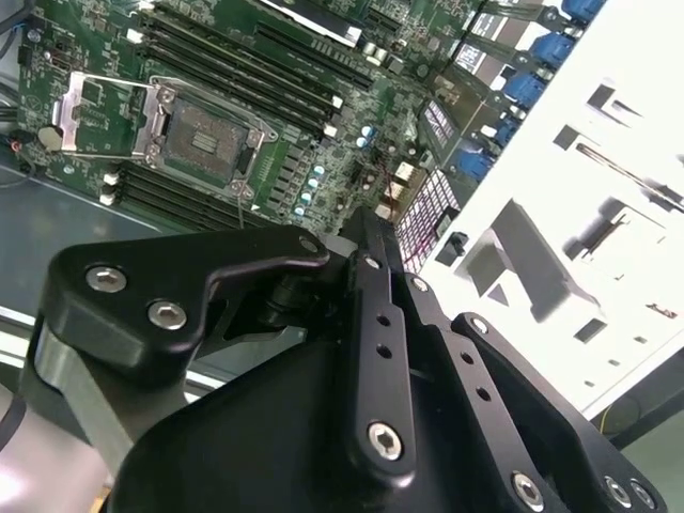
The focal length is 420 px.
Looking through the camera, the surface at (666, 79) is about 31.5 centimetres away.
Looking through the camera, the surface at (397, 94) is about 31.6 centimetres away.
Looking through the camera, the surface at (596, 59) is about 16.2 centimetres away.
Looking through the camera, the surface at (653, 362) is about 47.5 centimetres away.
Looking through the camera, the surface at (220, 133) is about 33.3 centimetres away.
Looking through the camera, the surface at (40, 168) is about 35.6 centimetres away.
